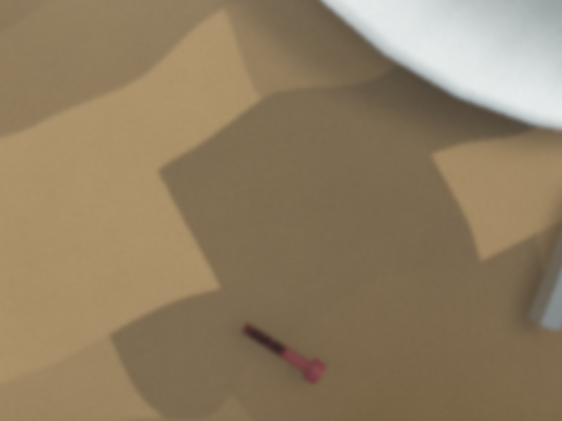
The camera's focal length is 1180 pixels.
The surface at (537,371) is more remote from the camera than the surface at (374,35) by 1.5 inches.
The bolt @ (286,354) is at a depth of 10.6 inches.
The range from the camera to the surface at (385,348) is 10.8 inches.
As the crow flies, the surface at (340,317) to the bolt @ (286,354) is 0.6 inches.
